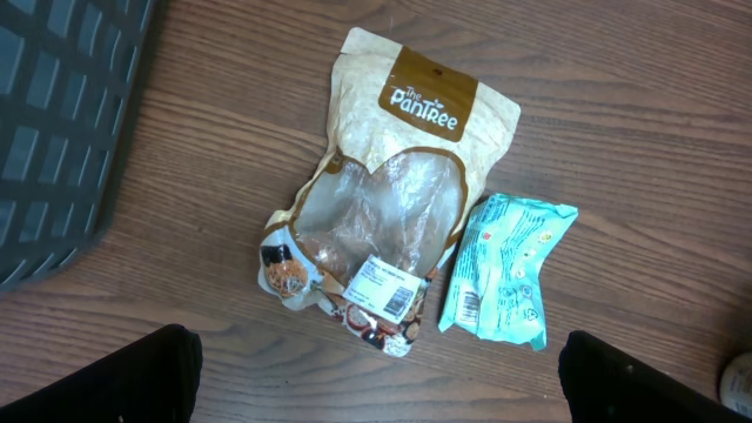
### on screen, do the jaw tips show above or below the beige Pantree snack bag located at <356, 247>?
below

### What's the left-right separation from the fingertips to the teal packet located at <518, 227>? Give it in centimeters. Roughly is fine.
right 11 cm

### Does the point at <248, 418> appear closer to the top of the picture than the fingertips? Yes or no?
no

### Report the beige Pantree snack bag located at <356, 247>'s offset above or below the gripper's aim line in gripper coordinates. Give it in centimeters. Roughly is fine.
down 7 cm

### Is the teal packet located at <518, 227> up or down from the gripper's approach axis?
down

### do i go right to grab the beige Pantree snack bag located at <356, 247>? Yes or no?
no

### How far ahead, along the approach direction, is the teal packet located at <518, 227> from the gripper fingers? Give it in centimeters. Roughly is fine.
18 cm

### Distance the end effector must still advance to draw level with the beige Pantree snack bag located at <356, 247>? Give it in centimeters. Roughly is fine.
17 cm

